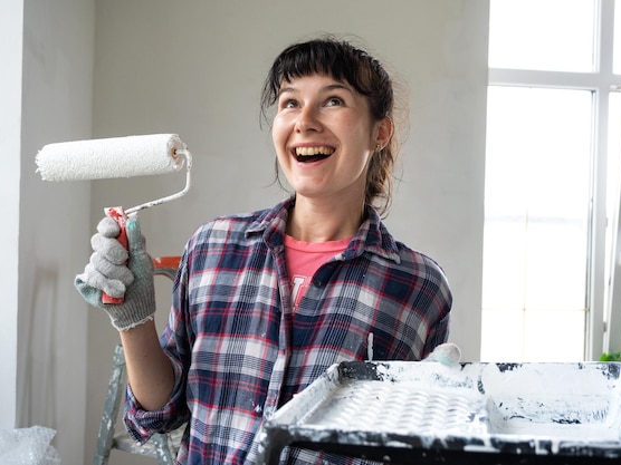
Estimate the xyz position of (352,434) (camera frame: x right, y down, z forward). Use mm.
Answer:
(31, 148, 542)

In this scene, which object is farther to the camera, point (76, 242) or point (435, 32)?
point (435, 32)

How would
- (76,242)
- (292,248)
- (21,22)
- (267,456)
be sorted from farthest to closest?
(76,242)
(21,22)
(292,248)
(267,456)

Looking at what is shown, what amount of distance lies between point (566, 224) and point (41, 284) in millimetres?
2298

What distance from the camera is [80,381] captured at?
2.61 m

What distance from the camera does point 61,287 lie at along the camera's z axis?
2.22 meters

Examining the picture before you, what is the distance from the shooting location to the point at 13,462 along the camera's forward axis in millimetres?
1600

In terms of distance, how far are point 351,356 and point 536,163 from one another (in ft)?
7.88

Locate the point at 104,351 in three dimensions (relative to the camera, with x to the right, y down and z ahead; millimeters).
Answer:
(-759, 440, 2716)

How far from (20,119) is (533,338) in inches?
94.3

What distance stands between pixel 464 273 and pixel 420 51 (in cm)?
91

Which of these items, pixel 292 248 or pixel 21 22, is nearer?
pixel 292 248

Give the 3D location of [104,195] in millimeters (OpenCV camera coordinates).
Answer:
(-757, -135, 2710)

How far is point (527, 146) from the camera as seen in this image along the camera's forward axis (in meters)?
3.26

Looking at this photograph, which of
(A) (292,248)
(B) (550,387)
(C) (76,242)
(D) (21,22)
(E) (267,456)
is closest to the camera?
(E) (267,456)

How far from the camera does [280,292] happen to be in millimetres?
1133

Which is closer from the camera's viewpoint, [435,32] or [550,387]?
[550,387]

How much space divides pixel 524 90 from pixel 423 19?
62 cm

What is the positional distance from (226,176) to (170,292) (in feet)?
1.60

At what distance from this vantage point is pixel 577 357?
335cm

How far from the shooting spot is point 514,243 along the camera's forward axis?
3271 mm

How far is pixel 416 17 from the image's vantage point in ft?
9.72

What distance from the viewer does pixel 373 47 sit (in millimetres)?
2910
